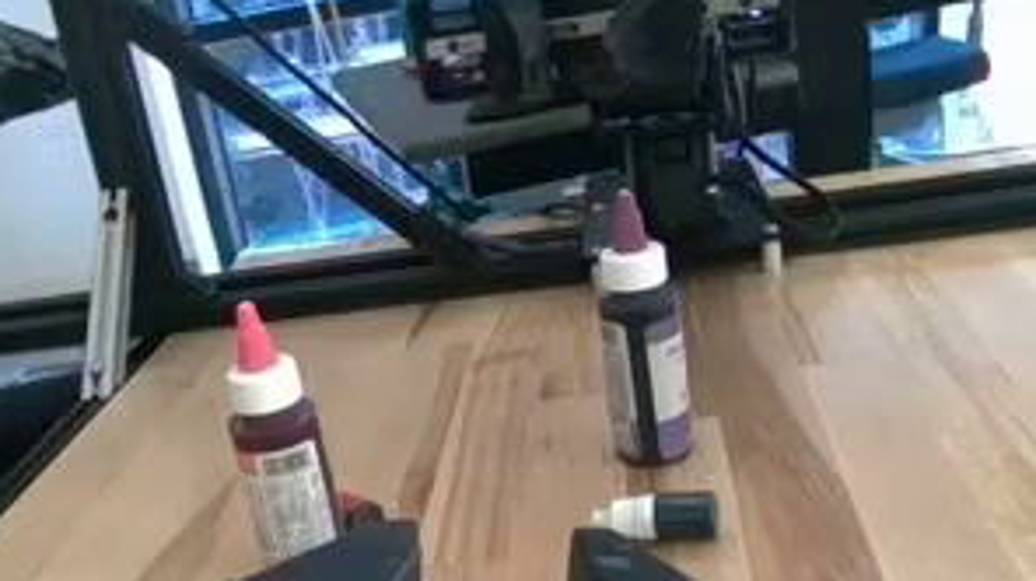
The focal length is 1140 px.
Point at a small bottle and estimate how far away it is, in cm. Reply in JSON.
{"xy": [274, 411], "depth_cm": 42.3}
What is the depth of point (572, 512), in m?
0.472
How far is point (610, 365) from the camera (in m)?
0.490
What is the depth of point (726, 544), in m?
0.429
